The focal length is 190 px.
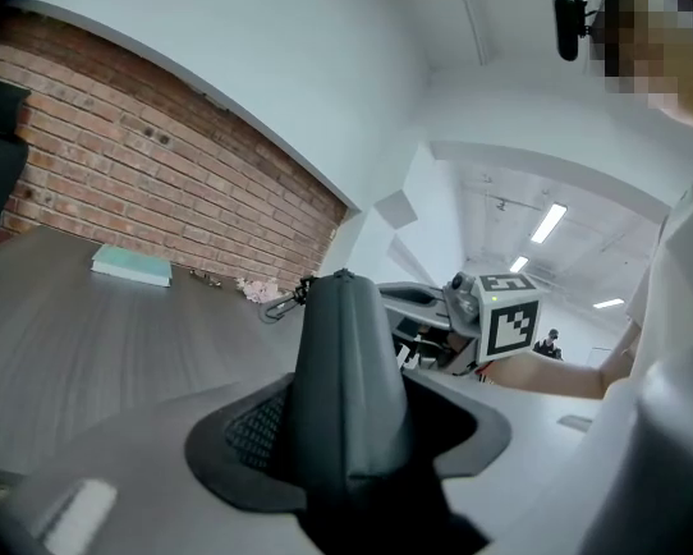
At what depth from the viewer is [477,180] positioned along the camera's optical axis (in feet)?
8.333

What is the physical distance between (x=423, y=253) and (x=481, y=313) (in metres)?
2.360

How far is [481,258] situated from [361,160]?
5534 millimetres

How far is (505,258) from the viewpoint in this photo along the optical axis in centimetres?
438.7

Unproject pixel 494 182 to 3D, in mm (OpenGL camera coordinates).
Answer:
(2270, 1485, -2352)

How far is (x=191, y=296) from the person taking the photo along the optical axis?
20.34 inches

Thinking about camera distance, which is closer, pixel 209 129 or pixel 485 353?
pixel 485 353

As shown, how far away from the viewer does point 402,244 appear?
1834 millimetres

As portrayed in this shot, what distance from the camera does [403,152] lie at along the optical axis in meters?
1.137

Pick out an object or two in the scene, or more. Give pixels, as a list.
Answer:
- case [345, 377]

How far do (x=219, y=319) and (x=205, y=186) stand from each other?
0.569 metres

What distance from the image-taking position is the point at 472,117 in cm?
104.0

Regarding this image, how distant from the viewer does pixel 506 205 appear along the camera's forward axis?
265.8cm

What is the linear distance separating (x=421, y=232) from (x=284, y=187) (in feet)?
5.273

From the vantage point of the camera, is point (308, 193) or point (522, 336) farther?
point (308, 193)

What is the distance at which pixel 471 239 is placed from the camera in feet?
14.990

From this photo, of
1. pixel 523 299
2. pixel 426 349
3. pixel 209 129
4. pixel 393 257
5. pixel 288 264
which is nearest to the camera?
pixel 523 299

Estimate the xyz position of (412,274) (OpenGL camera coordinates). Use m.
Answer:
(0.979, 0.049, -2.772)
